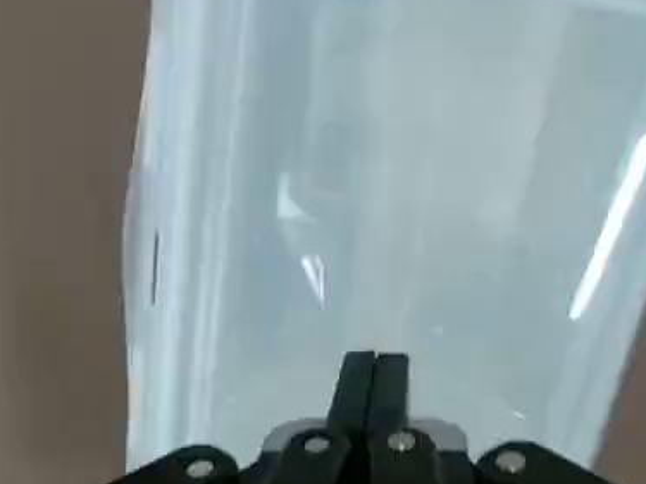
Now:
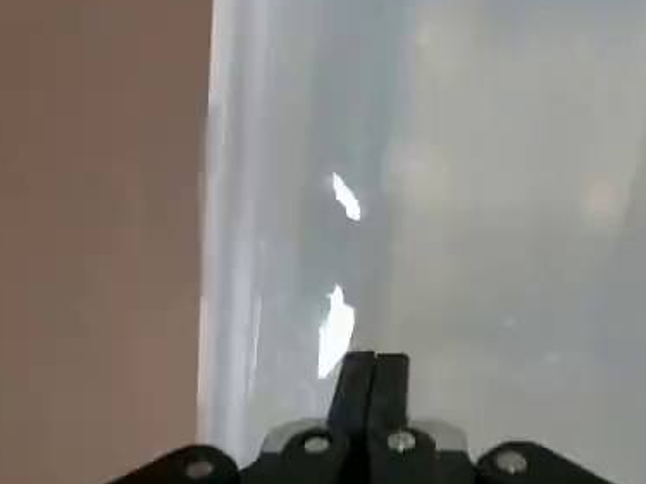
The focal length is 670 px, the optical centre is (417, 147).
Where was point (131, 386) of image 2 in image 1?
[84, 384]
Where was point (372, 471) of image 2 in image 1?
on the gripper
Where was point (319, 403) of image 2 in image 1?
[260, 390]
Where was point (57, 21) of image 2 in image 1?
[23, 51]
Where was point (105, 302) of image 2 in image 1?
[61, 306]
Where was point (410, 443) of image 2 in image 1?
on the gripper
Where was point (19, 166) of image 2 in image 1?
out of view
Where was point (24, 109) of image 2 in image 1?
out of view
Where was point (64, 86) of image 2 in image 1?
[27, 110]
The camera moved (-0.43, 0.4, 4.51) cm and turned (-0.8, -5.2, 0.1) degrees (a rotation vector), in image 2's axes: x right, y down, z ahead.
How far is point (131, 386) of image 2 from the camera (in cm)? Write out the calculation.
Same point in image 1: (84, 384)
Lens distortion: small
Corrected for the turn = (84, 384) rotated by (0.8, 5.2, -0.1) degrees = (158, 365)
Shift in x = 158 - 131 = 27 px
Pixels from centre = 158 - 417 = -259 px
Depth = (focal length · move right - pixels from centre · move ahead) / shift = (670 · (-0.43) - (-259) · 4.51) / 27 = (-288.1 - (-1168.09)) / 27 = 879.99 / 27 = 32.6 cm
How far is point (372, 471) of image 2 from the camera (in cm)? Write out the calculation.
Same point in image 1: it moves with the camera, so can't triangulate
Estimated depth ≈ 10.1 cm
